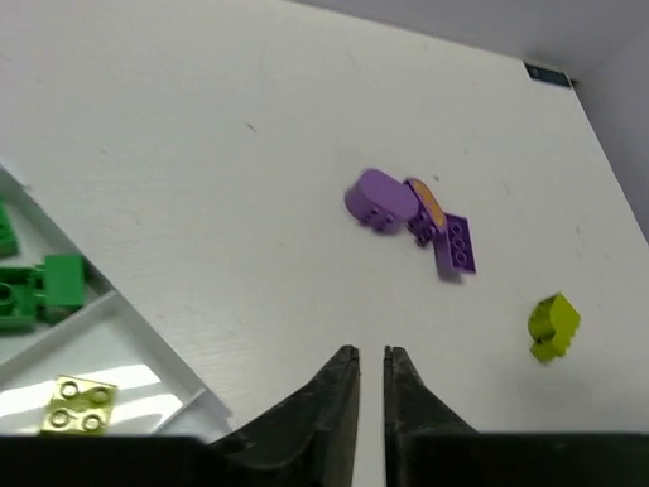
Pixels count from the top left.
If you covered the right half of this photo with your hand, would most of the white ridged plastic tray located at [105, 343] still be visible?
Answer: Yes
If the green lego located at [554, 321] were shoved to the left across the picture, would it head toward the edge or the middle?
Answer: The middle
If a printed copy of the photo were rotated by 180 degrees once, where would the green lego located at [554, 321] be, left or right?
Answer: Left
